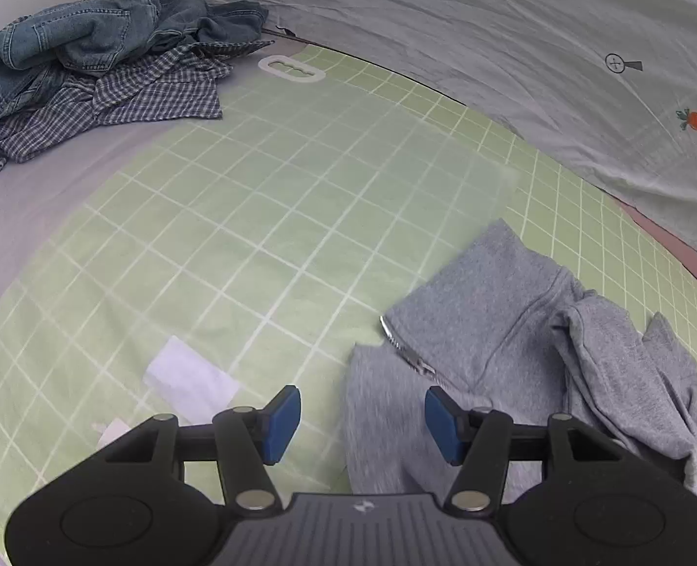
1. The surface at <59, 249> and the surface at <292, 335>: distance?
A) 15.8cm
B) 31.3cm
C) 44.0cm
D) 22.3cm
D)
2. In this picture, how far from the camera is the surface at <664, 296>?
A) 35.8cm
B) 18.4cm
A)
3. I'm checking: the surface at <59, 249> further than 60cm from the camera?
A) Yes
B) No
B)
4. At what distance from the camera does the surface at <255, 104> appear?
A) 37.7cm
B) 20.8cm
C) 68.0cm
D) 122.9cm
A)
